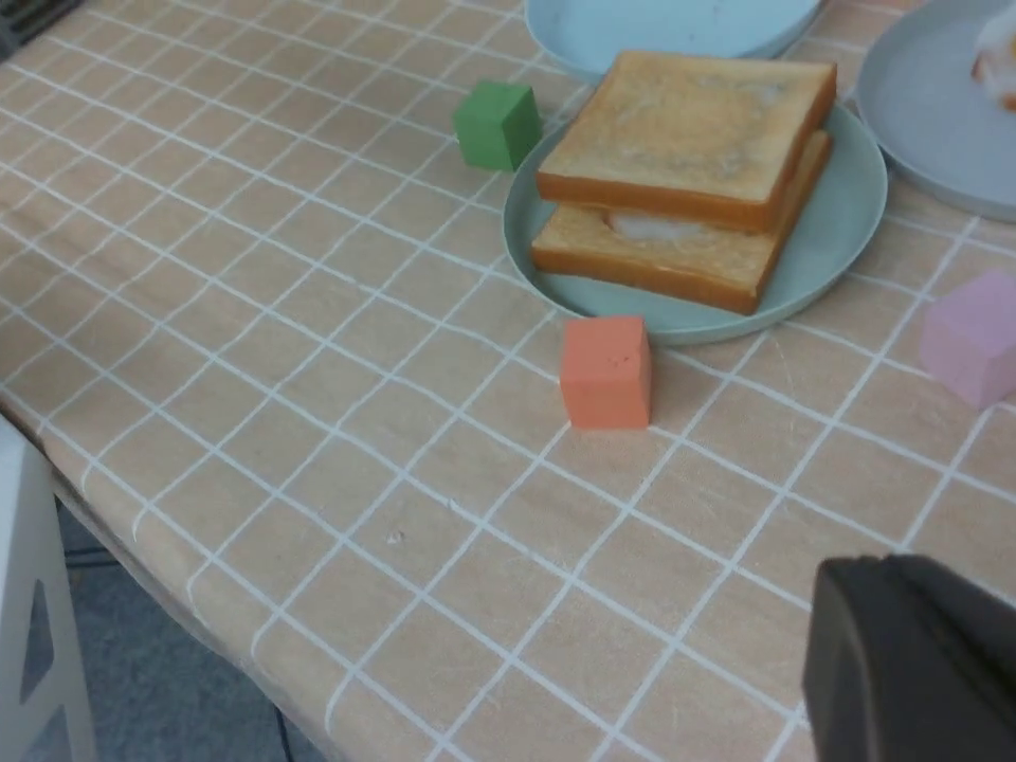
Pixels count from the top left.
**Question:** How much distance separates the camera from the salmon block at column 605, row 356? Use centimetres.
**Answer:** about 41.0 centimetres

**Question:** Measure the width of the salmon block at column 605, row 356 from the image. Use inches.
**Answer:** about 1.5 inches

